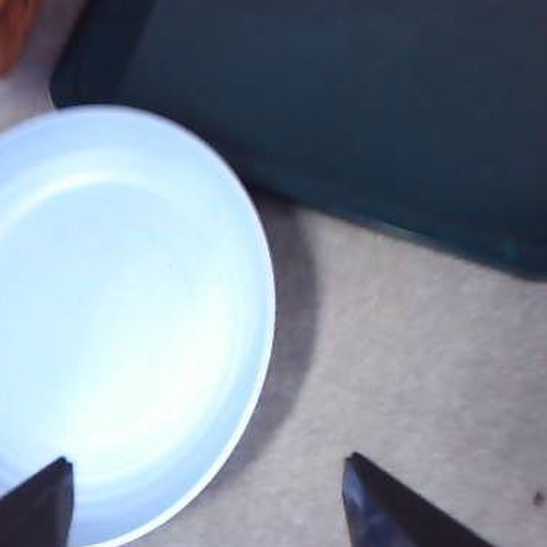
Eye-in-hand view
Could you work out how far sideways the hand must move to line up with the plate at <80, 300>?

Maybe 0.062 m to the left.

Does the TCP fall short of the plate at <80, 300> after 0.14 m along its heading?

yes

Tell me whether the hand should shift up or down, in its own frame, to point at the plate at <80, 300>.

Move the gripper down.

